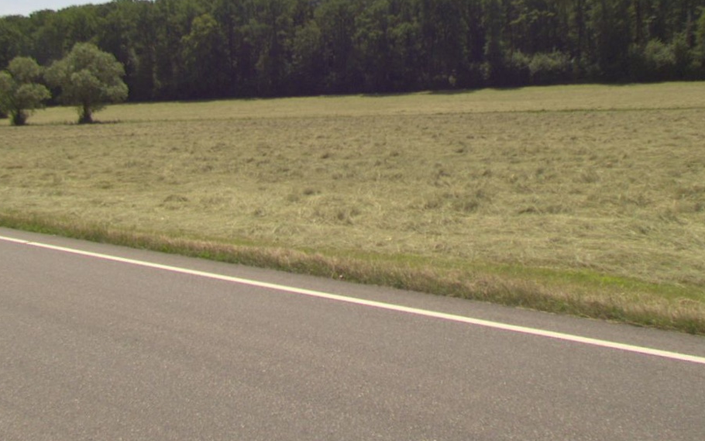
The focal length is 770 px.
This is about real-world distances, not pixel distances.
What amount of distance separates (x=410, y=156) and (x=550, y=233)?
20690 mm

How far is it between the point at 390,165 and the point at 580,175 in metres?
9.23

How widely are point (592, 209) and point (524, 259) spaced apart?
5.35 m

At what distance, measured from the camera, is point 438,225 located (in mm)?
15865

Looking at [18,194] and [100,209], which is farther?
[18,194]

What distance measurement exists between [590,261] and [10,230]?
9.02 metres

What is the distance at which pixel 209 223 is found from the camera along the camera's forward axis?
58.2 ft

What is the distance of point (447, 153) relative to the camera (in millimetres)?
37271

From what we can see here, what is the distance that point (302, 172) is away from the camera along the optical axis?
3022 cm

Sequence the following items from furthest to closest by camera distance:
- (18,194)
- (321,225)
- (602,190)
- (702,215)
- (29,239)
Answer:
(18,194) > (602,190) > (321,225) > (702,215) > (29,239)

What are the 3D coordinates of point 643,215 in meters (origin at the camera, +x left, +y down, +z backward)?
(-5.52, -0.11, -15.11)

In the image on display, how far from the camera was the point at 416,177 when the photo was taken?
986 inches

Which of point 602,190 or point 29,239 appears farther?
point 602,190

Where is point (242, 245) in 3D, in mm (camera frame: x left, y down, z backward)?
(1807, 391, -12721)

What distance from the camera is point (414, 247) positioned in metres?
13.1

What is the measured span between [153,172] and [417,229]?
22.5m

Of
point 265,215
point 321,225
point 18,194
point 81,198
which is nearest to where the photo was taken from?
point 321,225

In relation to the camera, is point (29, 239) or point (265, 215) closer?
point (29, 239)

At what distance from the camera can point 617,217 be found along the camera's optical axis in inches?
606

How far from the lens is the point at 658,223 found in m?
14.0

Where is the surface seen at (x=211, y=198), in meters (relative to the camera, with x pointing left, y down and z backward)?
(3.98, -0.62, -21.78)

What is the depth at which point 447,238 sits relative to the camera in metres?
14.5

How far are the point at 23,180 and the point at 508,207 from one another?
74.3ft
